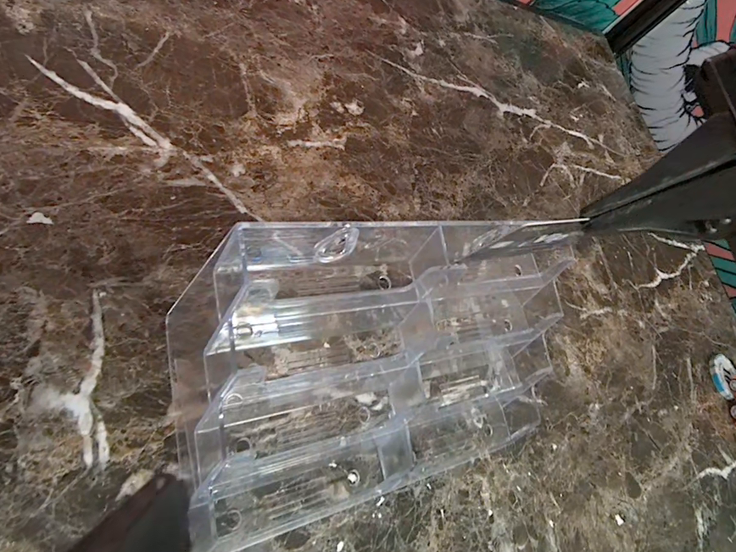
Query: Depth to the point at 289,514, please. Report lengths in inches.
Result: 11.8 in
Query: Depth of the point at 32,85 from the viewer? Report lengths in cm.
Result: 31.0 cm
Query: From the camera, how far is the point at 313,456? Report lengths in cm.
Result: 31.5 cm
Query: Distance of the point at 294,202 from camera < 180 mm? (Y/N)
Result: N
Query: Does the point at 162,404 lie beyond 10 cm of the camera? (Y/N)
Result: Y
